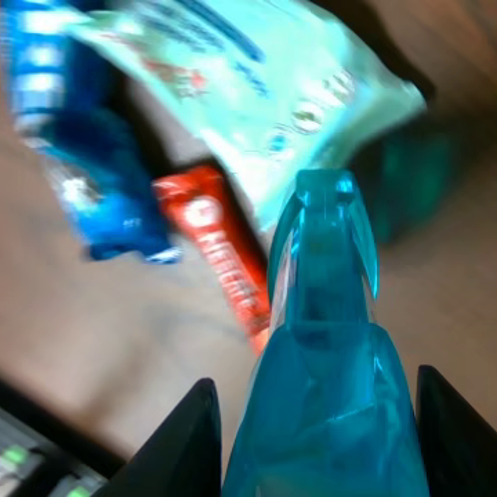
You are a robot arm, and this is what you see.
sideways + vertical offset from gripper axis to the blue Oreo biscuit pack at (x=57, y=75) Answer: 4.0 inches left, 2.3 inches up
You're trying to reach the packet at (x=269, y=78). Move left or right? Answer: Left
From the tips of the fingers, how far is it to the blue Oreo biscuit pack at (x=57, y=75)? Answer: 6.6 inches
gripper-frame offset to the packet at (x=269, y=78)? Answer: 0.6 inches left, 2.3 inches up, 4.2 inches forward
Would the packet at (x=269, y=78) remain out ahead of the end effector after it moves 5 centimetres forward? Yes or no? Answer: Yes
